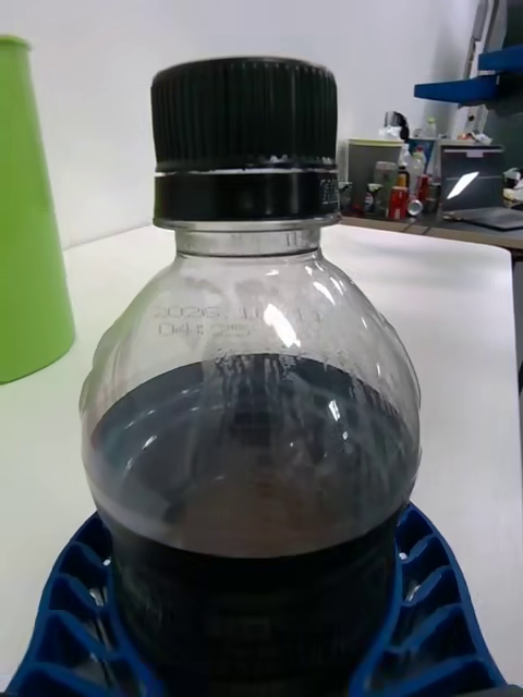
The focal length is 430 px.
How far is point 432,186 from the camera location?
1.64 metres

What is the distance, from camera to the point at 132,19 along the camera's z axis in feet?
2.06

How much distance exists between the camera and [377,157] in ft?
4.99

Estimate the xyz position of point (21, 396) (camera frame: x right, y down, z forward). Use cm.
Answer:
(-17.1, 3.3, 30.5)

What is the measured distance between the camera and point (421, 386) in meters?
0.33

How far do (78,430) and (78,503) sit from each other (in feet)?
0.21

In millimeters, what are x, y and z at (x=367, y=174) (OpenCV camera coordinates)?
(391, -638, 1545)

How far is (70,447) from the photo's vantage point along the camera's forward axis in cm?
25.9

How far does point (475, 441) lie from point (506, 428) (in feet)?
0.10

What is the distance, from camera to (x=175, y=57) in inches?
28.31

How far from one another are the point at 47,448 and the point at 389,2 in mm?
1955

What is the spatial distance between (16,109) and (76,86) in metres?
0.38

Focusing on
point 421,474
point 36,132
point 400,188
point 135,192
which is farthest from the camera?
point 400,188

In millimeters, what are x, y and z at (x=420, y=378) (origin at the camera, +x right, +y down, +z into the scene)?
(127, 22, 338)

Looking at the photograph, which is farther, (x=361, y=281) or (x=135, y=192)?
(x=135, y=192)

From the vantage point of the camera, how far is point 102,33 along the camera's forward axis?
0.59 meters

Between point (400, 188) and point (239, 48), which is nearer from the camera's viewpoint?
point (239, 48)

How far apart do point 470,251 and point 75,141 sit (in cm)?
62.7

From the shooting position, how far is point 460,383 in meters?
0.33

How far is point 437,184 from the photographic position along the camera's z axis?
1.64 m

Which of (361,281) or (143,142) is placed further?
(143,142)

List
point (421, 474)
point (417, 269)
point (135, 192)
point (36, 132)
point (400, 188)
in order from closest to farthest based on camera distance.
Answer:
1. point (421, 474)
2. point (36, 132)
3. point (417, 269)
4. point (135, 192)
5. point (400, 188)

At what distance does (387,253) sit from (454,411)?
0.42 m
